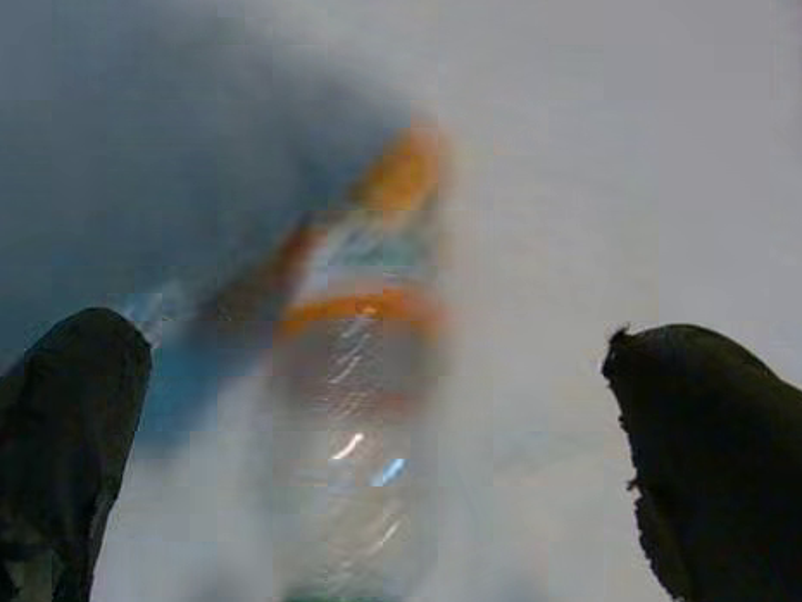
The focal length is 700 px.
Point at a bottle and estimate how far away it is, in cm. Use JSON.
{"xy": [352, 378], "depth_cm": 20.9}
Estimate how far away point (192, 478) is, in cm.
21.2
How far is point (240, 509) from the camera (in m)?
0.21
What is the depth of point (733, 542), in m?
0.07
